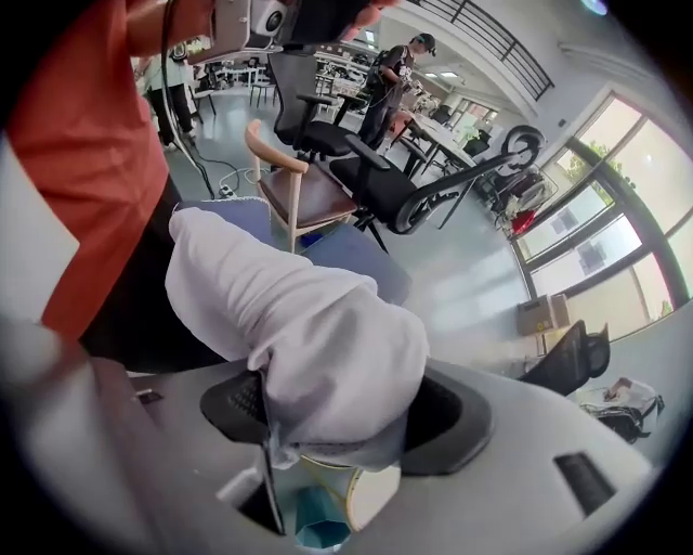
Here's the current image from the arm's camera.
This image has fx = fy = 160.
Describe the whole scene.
A wide fisheye view shows a bright, open indoor workspace with chairs, tables and large windows. A pale cloth is bunched up in front of the camera, and a person stands close by on the left. Other people are further back in the room.
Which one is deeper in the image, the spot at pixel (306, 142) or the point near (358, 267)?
The spot at pixel (306, 142)
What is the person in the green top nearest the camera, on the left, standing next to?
The top is red-orange, not green.
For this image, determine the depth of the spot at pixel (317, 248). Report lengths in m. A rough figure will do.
0.63 m
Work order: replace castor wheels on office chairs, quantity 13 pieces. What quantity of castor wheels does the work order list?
The work order lists 13 pieces.
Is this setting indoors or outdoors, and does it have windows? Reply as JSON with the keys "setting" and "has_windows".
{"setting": "indoors", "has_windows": true}
